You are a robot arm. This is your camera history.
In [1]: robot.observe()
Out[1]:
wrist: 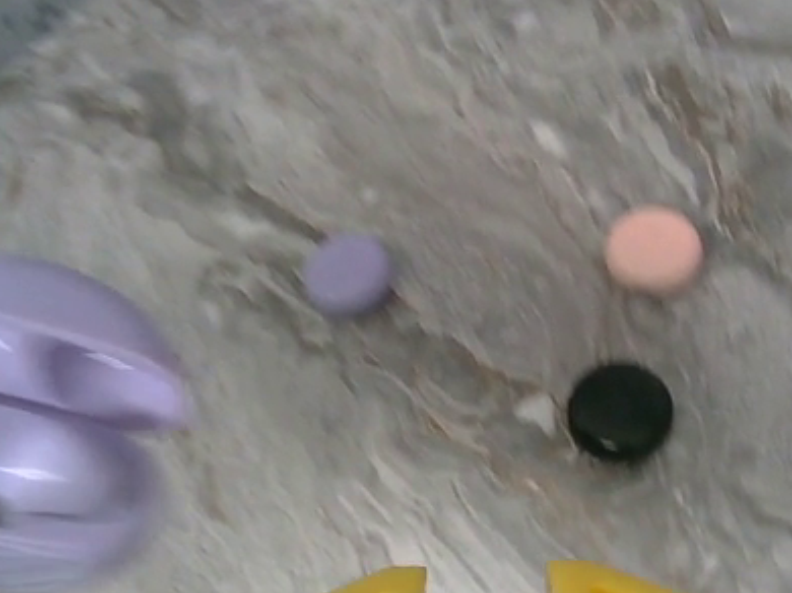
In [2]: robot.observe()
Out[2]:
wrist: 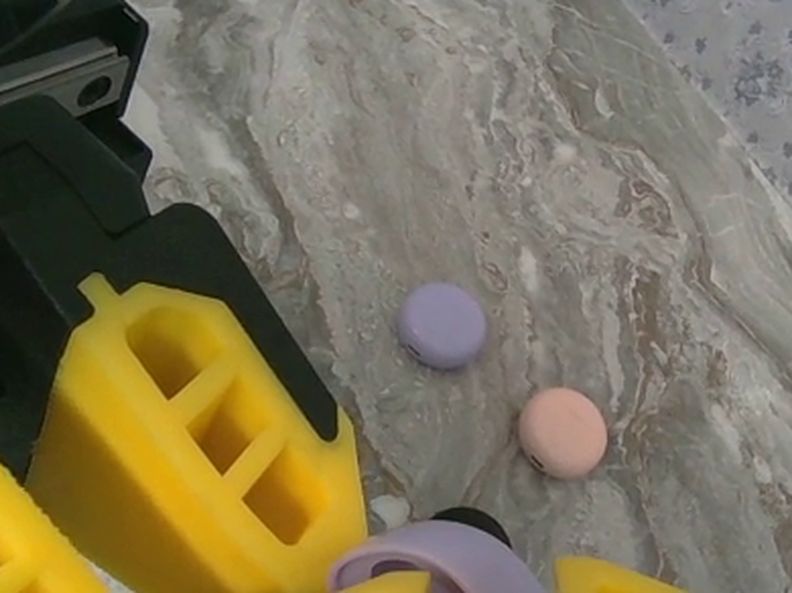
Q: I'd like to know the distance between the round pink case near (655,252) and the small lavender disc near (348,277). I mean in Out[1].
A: 16.4 cm
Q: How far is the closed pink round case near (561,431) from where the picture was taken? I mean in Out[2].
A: 42.4 cm
